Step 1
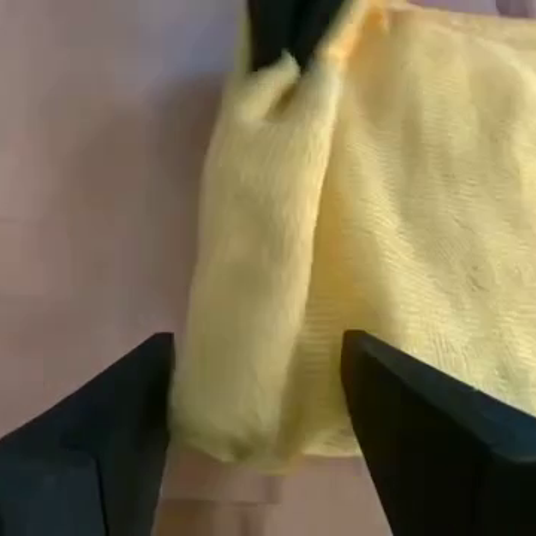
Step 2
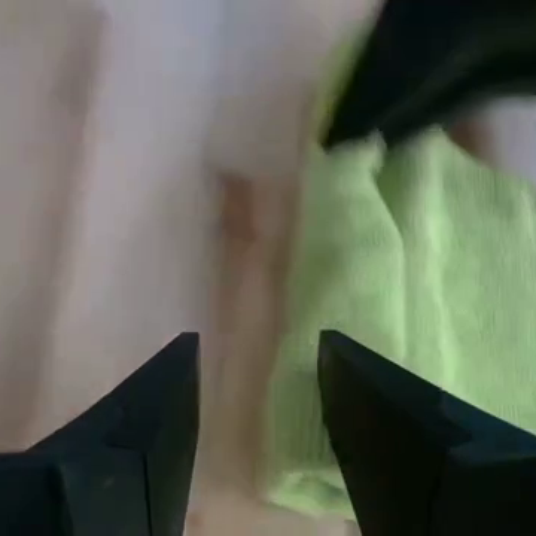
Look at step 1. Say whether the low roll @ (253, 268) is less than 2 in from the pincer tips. Yes
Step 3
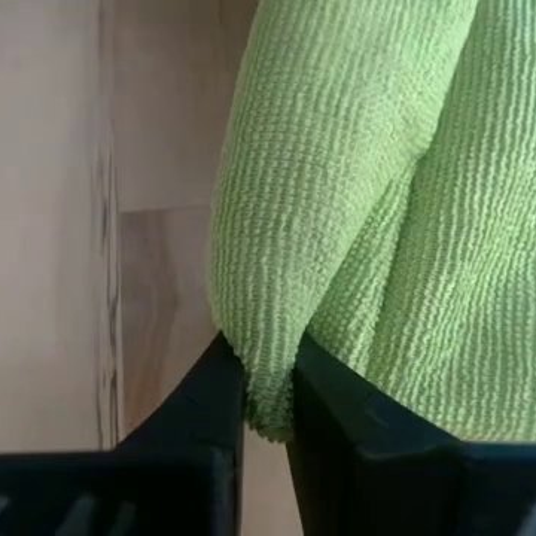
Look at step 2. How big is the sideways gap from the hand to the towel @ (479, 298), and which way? Right by 3.5 in
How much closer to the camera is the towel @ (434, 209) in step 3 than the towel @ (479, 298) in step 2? 2.3 in
